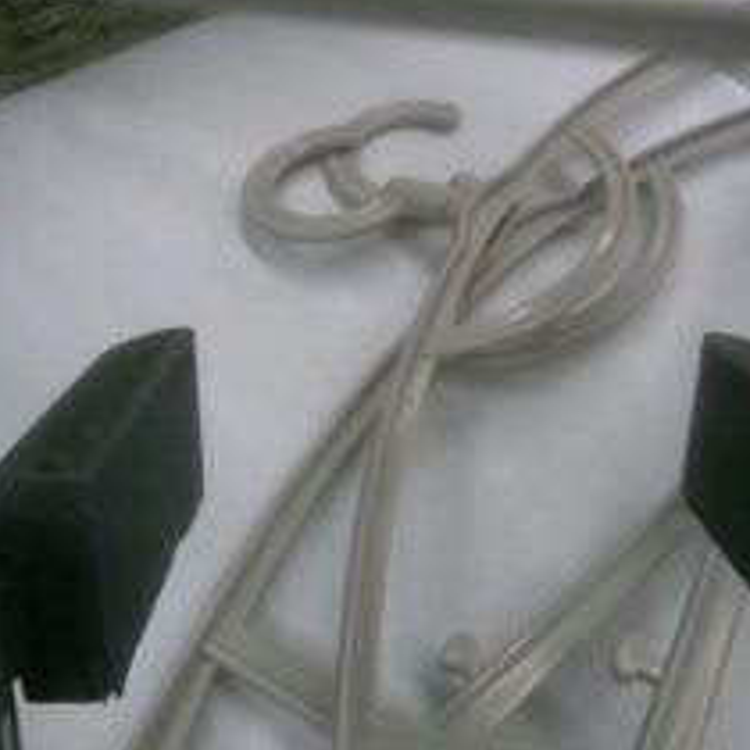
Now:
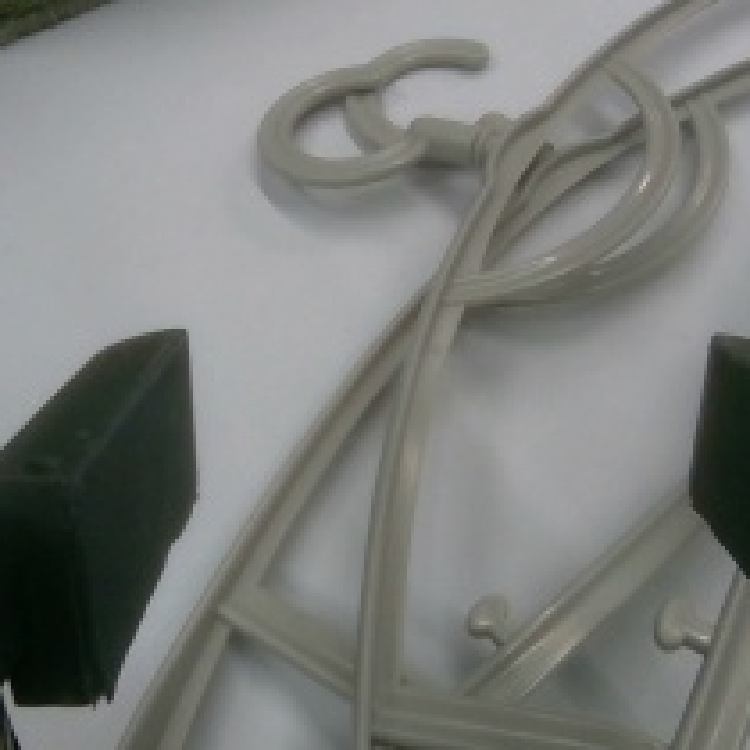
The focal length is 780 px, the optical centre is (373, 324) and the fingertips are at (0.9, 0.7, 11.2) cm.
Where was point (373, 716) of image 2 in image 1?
[351, 748]
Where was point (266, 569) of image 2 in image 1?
[249, 609]
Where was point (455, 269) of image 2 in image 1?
[428, 323]
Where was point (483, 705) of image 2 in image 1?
[454, 737]
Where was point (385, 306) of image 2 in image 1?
[362, 358]
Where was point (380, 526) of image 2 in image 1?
[359, 564]
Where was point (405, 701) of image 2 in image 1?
[381, 734]
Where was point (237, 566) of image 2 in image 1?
[222, 606]
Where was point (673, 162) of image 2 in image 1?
[631, 220]
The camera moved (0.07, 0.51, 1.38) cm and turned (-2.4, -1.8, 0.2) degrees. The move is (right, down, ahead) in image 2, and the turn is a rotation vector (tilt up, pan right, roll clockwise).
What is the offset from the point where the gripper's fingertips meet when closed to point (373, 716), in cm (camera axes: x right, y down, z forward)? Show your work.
Match in image 1: (351, 748)
Lens distortion: small, but there's too little parallax to triangulate reliably
Estimated depth ≈ 15.2 cm
Right of the camera = (x − centre x) × depth ÷ focal length = (373 − 373) × 15.2 ÷ 780 = 0.0 cm
Down from the camera = (y − centre y) × depth ÷ focal length = (716 − 324) × 15.2 ÷ 780 = 7.6 cm
From the fingertips = (right, down, depth) − fingertips = (0.0, 7.6, 15.2) − (0.9, 0.7, 11.2) = (-0.9, 6.9, 4.0) cm
Between the fingers? no
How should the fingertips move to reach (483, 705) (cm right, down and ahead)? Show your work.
Match in image 1: (454, 737)
Lens distortion: small
With the camera's turn undone = (454, 737) rotated by (2.4, 1.8, -0.2) degrees = (478, 697)
Parallax in y = 697 − 705 = -8 px, too small to triangulate
Estimated depth ≈ 15.3 cm
Right of the camera = (x − centre x) × depth ÷ focal length = (483 − 373) × 15.3 ÷ 780 = 2.2 cm
Down from the camera = (y − centre y) × depth ÷ focal length = (705 − 324) × 15.3 ÷ 780 = 7.5 cm
From the fingertips = (right, down, depth) − fingertips = (2.2, 7.5, 15.3) − (0.9, 0.7, 11.2) = (1.3, 6.8, 4.1) cm
Between the fingers? no
